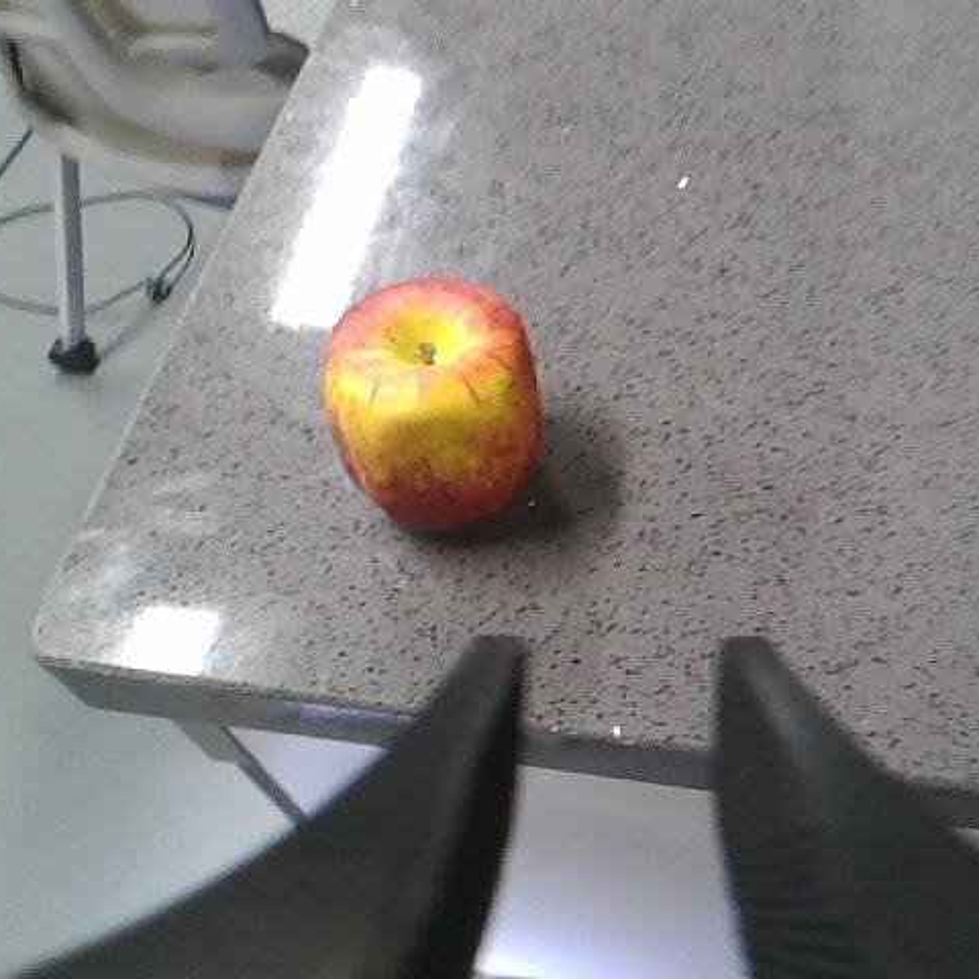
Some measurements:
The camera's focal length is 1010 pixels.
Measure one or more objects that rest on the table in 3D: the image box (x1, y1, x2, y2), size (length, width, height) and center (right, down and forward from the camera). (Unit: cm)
- red yellow apple: [324, 277, 543, 528], [6.3, 6.2, 6.7], [-1.5, -2.2, 33.3] cm

